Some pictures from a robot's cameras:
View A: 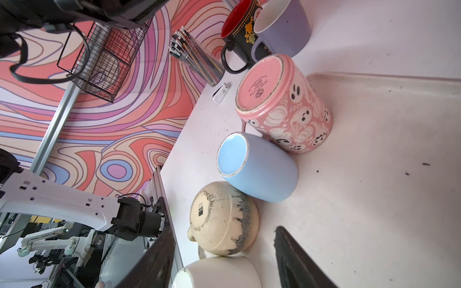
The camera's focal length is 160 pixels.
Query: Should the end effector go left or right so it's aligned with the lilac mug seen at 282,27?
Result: right
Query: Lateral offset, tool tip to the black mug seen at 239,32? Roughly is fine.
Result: right by 0.05 m
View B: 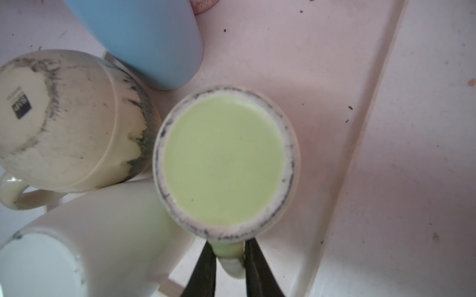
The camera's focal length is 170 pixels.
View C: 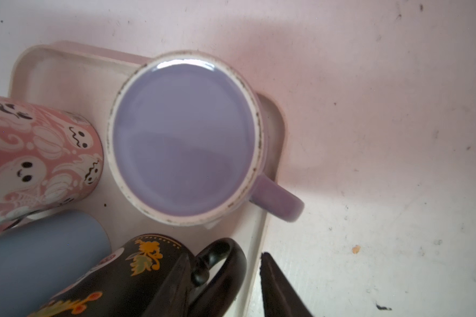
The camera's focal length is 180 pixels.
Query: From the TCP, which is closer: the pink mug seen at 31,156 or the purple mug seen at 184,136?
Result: the purple mug
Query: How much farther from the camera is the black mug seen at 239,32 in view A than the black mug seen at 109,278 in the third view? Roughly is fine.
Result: 0.25 m
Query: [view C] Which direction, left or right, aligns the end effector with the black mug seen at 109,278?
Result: left
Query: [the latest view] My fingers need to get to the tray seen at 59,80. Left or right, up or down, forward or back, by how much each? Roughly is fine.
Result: left by 0.16 m, then up by 0.07 m, then forward by 0.14 m
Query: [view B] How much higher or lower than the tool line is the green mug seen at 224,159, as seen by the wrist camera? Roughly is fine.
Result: up by 0.05 m
